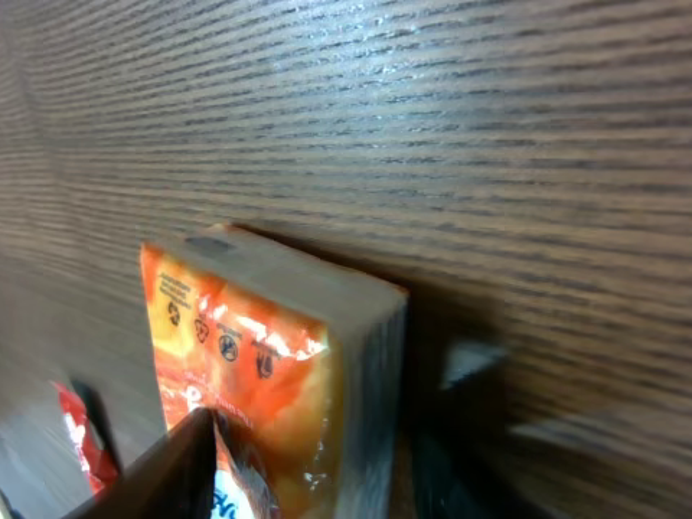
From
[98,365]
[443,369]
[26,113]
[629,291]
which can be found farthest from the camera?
[98,365]

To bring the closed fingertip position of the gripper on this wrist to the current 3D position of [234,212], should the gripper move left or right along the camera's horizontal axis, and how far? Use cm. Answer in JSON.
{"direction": "left", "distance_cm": 2.0}

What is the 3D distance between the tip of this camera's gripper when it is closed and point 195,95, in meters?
0.076

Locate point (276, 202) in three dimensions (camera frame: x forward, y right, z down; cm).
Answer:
(9.8, -1.5, -1.2)

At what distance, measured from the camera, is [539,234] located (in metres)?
0.070

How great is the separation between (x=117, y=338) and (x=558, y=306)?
159 mm

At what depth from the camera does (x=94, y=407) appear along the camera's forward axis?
0.221 m

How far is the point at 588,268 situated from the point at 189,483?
0.225 feet

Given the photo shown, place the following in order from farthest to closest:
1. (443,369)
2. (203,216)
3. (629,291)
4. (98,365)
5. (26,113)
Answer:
(98,365)
(26,113)
(203,216)
(443,369)
(629,291)

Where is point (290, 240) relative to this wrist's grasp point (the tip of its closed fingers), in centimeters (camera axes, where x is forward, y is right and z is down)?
(0.5, -0.6, -3.9)

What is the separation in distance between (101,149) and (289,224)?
0.073 m

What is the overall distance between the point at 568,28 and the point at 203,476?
3.49 inches

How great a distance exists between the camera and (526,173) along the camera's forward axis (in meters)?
0.068

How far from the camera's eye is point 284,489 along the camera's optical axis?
77 millimetres

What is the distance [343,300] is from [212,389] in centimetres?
3.1

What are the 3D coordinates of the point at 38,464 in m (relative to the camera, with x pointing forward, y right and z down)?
(0.366, -0.254, 0.169)

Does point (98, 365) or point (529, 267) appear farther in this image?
point (98, 365)

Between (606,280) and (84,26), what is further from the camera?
(84,26)

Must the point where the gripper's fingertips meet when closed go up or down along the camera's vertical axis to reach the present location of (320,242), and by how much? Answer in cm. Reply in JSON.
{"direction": "up", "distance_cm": 3.8}

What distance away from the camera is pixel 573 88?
61mm

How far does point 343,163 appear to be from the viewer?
0.085 metres

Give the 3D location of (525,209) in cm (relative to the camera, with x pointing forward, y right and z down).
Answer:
(7.0, 2.6, -0.7)

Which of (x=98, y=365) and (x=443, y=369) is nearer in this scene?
(x=443, y=369)

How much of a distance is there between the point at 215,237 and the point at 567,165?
68mm

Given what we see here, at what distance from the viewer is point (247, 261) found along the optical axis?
0.287 ft

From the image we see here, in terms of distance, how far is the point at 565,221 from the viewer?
0.067m

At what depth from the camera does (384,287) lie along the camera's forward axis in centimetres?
8.4
